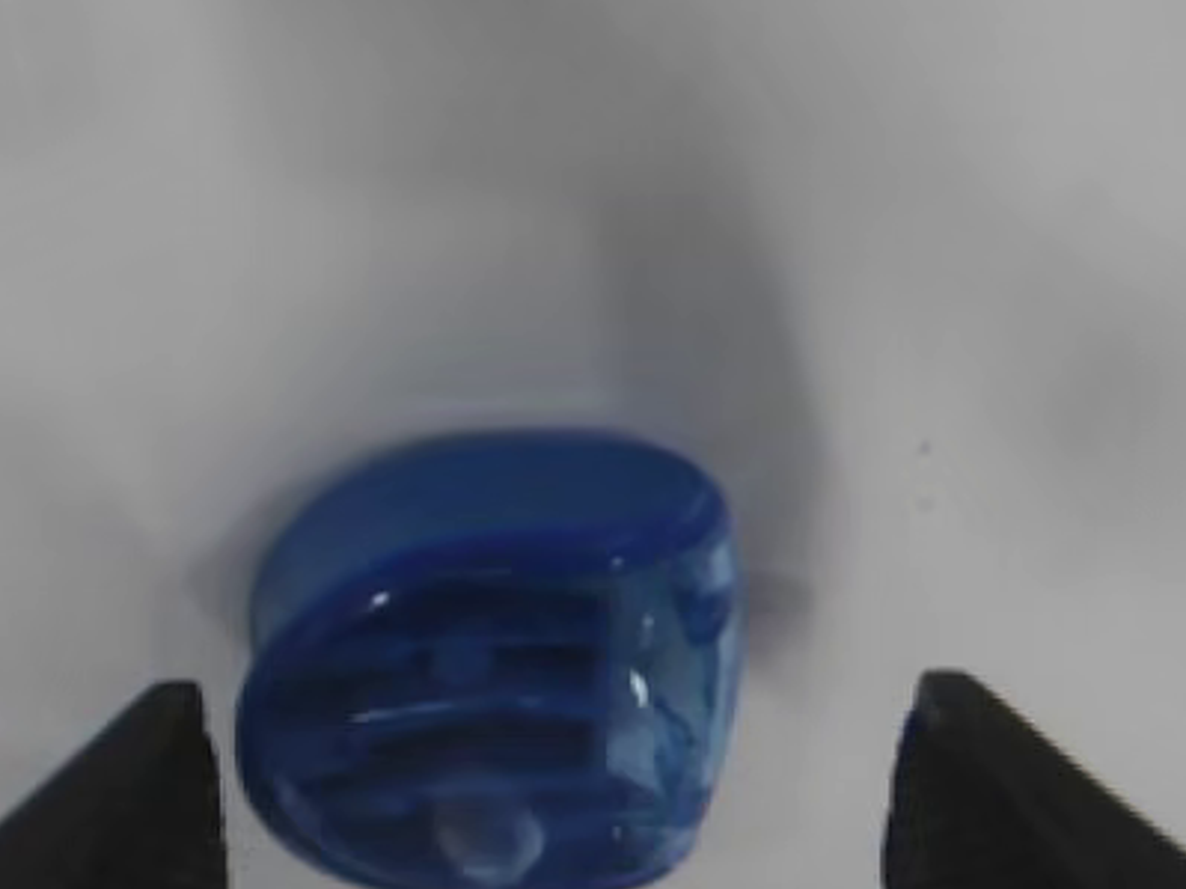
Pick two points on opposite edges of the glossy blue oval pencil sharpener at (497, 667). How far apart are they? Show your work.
Physical size ≈ 3.8 cm
Edge pixels: (254, 667), (738, 667)
Apparent size = 738 - 254 = 484 px
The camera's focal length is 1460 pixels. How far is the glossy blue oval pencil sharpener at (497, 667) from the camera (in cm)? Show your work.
Depth = focal length * physical size / apparent size = 1460 * 3.8 / 484 = 11.5 cm
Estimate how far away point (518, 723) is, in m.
0.114
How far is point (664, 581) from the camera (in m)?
0.110
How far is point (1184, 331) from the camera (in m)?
0.124
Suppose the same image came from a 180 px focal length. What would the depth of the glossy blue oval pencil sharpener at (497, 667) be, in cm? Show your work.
Depth = focal length * physical size / apparent size = 180 * 3.8 / 484 = 1.4 cm
